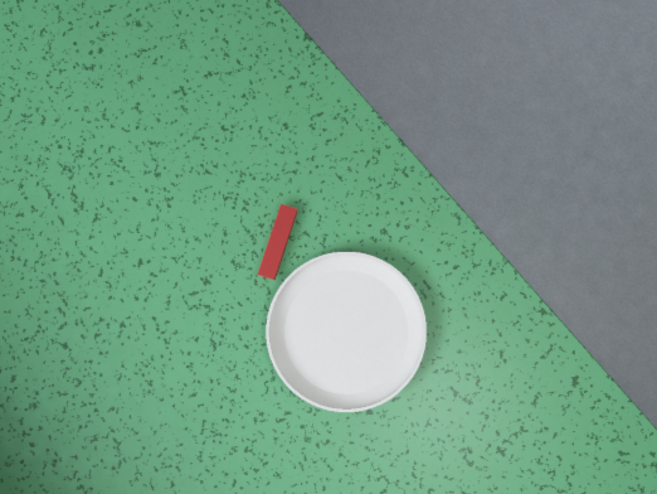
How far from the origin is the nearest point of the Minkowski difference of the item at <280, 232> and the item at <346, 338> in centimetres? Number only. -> 1.3
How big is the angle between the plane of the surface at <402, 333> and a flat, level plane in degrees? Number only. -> 1
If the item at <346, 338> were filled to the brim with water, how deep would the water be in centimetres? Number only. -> 1.7
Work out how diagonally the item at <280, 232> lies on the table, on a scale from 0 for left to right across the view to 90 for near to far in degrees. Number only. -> 72
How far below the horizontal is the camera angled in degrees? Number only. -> 81
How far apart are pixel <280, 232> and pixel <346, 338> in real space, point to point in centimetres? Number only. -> 15.5
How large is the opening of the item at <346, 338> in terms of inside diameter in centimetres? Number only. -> 18.8
